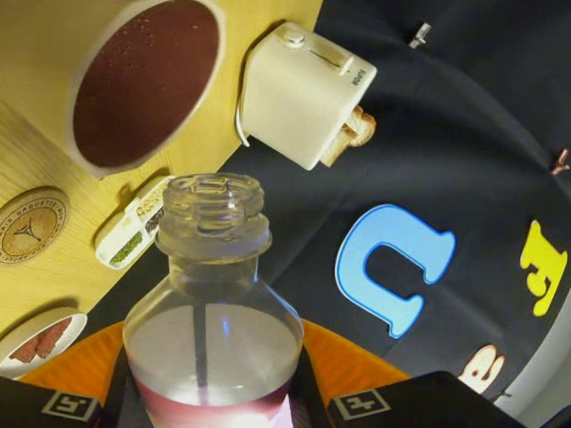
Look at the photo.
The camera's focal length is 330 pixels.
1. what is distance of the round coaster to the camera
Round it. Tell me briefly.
Depth: 0.20 m.
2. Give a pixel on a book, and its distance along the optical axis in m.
This photo doesn't show any book.
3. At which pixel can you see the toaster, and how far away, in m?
305,96, 0.38 m
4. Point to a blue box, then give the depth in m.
This photo doesn't show any blue box.
